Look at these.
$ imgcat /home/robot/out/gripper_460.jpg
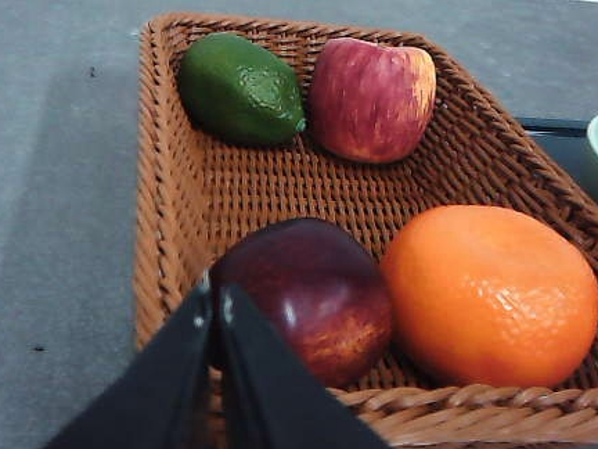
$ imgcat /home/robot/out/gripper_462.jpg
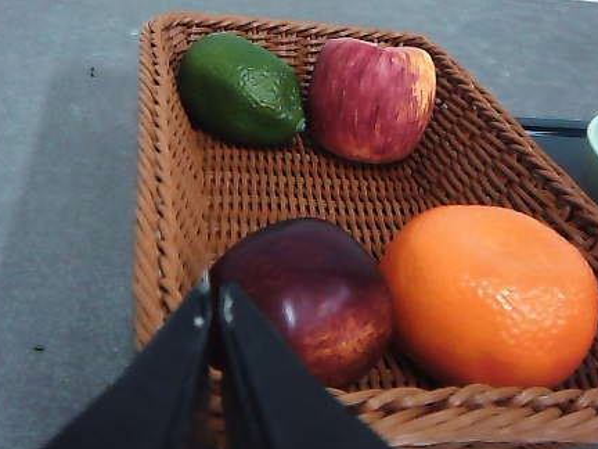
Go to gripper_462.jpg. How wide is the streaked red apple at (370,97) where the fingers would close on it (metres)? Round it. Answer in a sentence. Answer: I'd estimate 0.07 metres.
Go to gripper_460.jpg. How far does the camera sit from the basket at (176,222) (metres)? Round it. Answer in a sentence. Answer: I'd estimate 0.23 metres.
